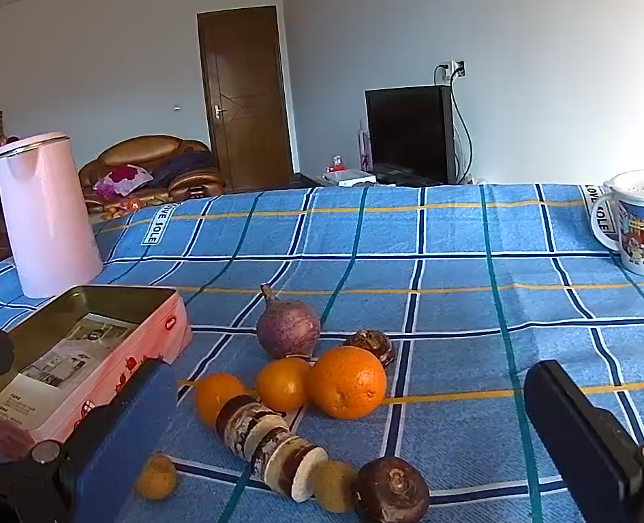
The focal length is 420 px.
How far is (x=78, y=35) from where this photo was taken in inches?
133.00

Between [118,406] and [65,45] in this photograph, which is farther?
[65,45]

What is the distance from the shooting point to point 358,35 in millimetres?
2521

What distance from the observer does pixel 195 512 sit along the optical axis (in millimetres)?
190

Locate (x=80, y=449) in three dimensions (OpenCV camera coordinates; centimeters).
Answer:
(-4.9, 3.8, 6.9)

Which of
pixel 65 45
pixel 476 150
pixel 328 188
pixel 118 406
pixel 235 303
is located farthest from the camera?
pixel 65 45

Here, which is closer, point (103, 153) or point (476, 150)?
point (476, 150)

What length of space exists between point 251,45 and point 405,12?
8.982ft

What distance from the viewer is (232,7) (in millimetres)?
3877

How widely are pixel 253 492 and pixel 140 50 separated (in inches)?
180.44

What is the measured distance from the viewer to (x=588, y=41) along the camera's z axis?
0.970 metres

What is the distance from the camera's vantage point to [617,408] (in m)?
0.206

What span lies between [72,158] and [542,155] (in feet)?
4.693

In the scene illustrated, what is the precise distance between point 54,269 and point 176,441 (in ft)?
1.253

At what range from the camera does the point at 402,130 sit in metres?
1.939

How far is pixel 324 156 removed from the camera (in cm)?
377.0

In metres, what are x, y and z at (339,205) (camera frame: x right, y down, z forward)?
(0.023, -0.074, 0.547)
